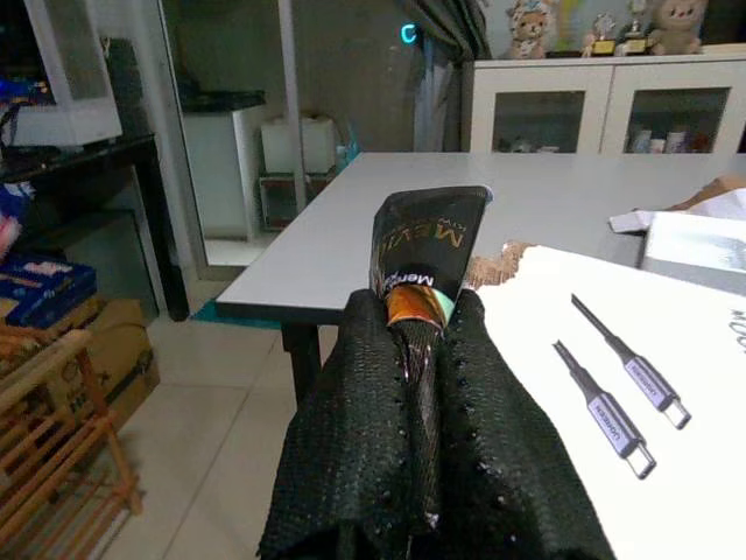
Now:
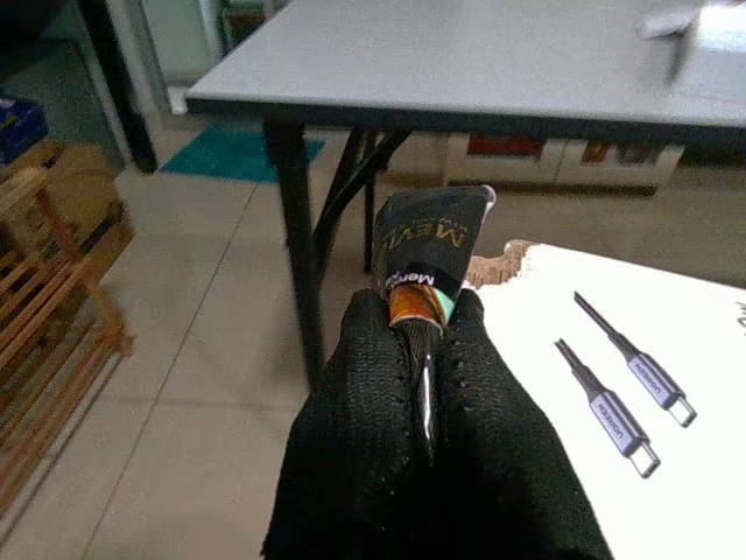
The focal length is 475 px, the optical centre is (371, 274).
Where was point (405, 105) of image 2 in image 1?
hidden
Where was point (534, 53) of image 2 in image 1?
hidden
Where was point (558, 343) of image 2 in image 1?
moved
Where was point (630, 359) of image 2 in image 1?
moved
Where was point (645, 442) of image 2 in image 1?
moved
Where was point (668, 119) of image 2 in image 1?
hidden
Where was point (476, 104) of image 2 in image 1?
hidden
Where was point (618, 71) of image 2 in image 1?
hidden
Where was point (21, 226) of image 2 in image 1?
[56, 380]
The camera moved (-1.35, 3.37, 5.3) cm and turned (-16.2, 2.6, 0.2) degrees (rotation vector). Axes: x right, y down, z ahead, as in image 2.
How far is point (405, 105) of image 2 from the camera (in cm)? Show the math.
Match in image 1: hidden, so can't triangulate
Depth by eye ≈ 33.8 cm
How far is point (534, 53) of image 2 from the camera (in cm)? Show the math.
Match in image 1: hidden, so can't triangulate
Depth by eye ≈ 42.6 cm
